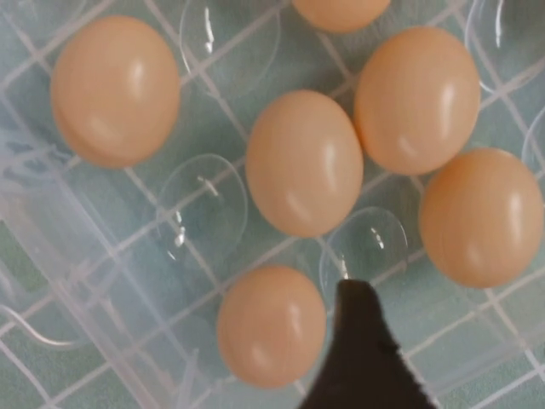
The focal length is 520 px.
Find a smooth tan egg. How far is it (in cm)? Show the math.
Location: (116, 80)
Edges: (56, 122), (176, 62)
Apparent size = √((176 − 56)² + (122 − 62)²) = 134 px
Real size ≈ 4.6 cm
Distance = focal length × real size / apparent size = 520 × 4.6 / 134 = 17.9 cm
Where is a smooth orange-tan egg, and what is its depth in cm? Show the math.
Location: (271, 319)
Edges: (271, 266), (271, 388)
Apparent size = 388 − 266 = 122 px
Real size ≈ 4.7 cm
Distance = focal length × real size / apparent size = 520 × 4.7 / 122 = 20.0 cm
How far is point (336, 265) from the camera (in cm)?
23.2
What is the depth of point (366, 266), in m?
0.23
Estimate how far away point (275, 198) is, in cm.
18.4
